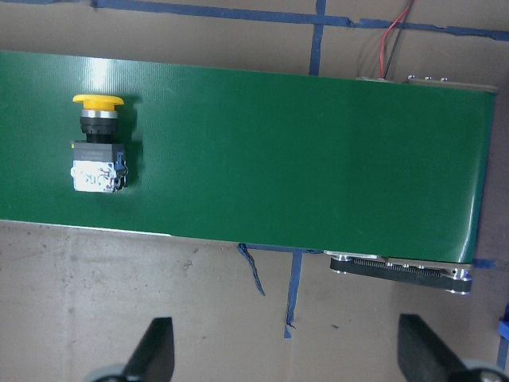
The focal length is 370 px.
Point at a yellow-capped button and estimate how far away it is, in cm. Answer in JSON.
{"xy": [92, 101], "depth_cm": 30.9}
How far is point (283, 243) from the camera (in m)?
0.331
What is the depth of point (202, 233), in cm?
33.2
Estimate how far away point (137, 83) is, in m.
0.323
